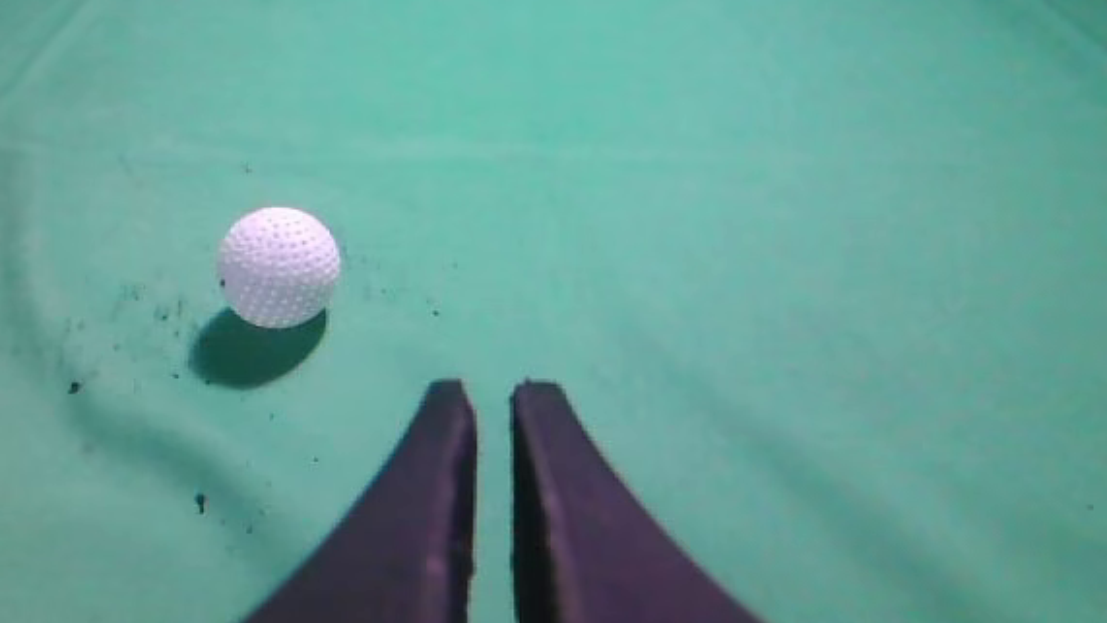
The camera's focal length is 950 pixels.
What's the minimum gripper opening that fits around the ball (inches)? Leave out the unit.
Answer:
1.5
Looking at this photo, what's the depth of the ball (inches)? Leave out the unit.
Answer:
11.3
